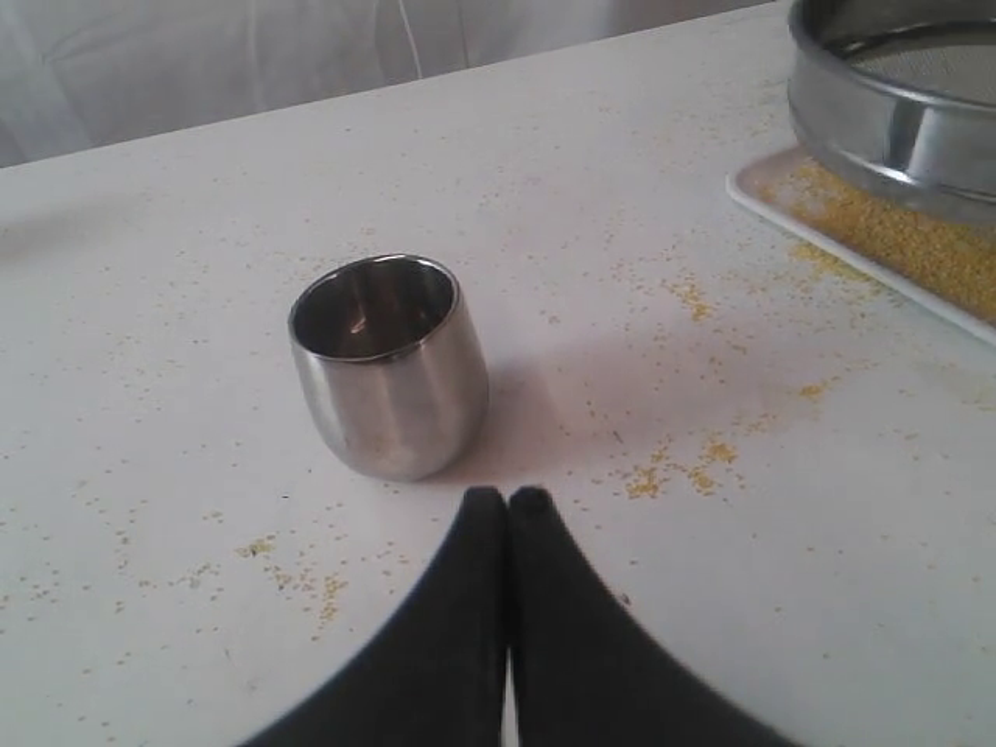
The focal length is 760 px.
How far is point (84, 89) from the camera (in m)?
0.720
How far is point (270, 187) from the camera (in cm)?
55.4
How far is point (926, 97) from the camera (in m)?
0.302
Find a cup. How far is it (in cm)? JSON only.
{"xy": [389, 374], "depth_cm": 27.1}
